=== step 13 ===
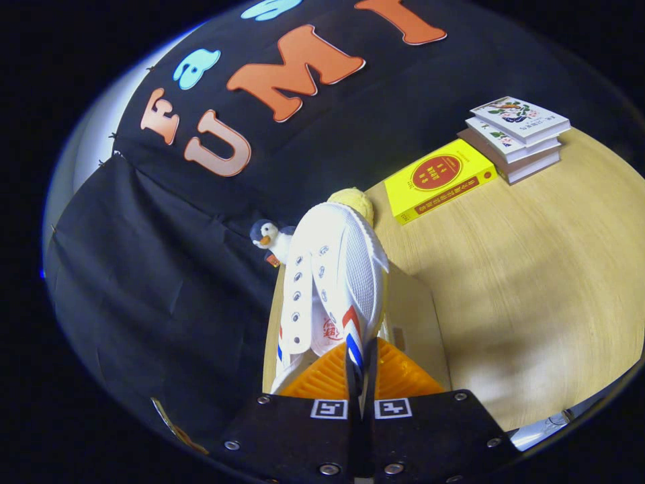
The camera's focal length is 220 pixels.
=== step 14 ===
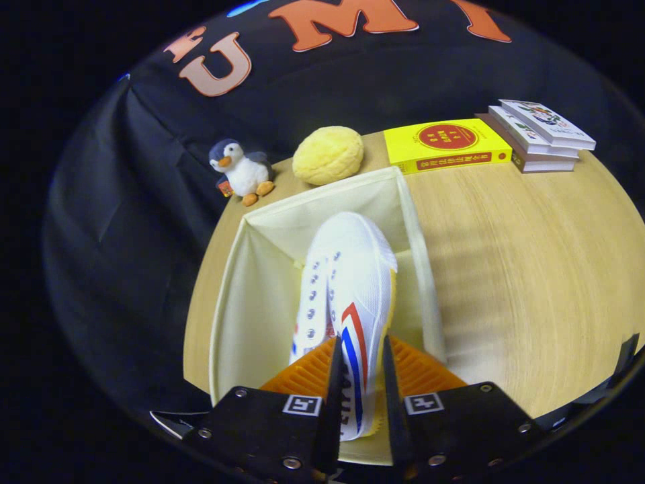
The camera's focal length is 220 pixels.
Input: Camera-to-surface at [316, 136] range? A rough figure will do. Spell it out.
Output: forty-two centimetres
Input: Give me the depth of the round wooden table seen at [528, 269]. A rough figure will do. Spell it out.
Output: twenty centimetres
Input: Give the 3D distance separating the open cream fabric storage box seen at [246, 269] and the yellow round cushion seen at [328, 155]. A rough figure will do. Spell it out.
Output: twenty-nine centimetres
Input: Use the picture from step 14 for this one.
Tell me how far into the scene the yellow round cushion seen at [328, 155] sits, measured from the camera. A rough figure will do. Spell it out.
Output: forty-one centimetres
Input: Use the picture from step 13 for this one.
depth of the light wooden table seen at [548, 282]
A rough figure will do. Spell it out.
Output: eighteen centimetres
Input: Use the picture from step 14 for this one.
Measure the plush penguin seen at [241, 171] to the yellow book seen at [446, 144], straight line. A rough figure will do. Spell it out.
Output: forty-nine centimetres
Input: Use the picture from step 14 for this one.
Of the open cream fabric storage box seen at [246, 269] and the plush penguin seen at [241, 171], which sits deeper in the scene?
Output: the plush penguin
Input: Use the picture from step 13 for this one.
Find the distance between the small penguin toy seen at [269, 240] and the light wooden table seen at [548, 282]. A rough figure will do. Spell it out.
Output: sixty-nine centimetres
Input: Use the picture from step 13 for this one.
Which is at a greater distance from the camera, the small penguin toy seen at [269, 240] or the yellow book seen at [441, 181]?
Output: the small penguin toy
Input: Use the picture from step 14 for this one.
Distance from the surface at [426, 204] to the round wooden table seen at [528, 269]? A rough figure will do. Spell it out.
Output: twenty-one centimetres
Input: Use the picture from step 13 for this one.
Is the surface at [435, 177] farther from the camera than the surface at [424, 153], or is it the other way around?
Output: the surface at [424, 153]
